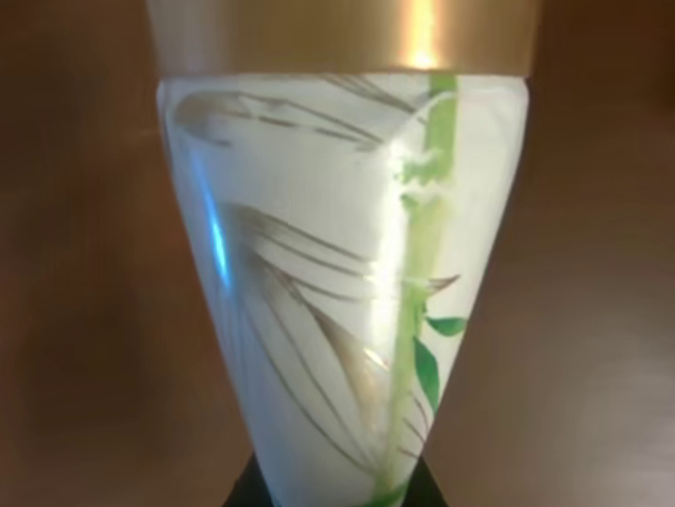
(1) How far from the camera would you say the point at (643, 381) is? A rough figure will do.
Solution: About 23 centimeters
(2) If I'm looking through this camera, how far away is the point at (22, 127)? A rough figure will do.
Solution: About 23 centimeters
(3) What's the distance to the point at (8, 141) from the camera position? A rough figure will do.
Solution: About 23 centimeters
